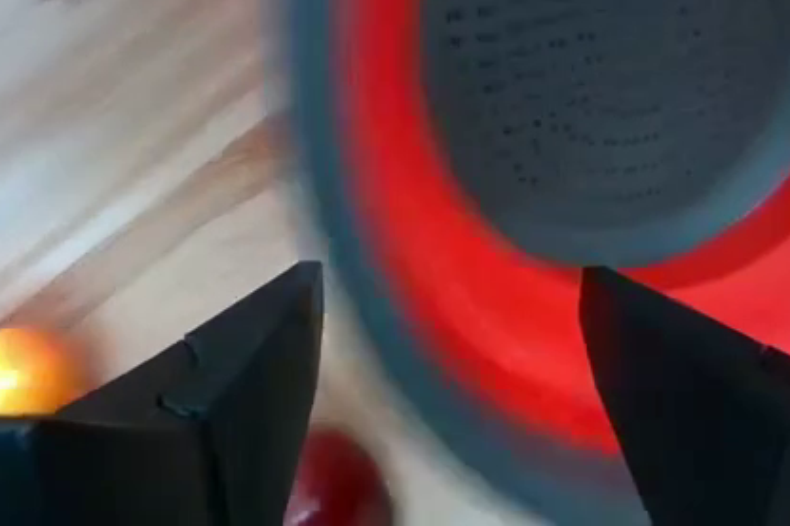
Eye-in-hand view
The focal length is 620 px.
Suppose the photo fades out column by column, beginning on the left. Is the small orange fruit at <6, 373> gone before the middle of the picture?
yes
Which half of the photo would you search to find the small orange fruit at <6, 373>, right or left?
left
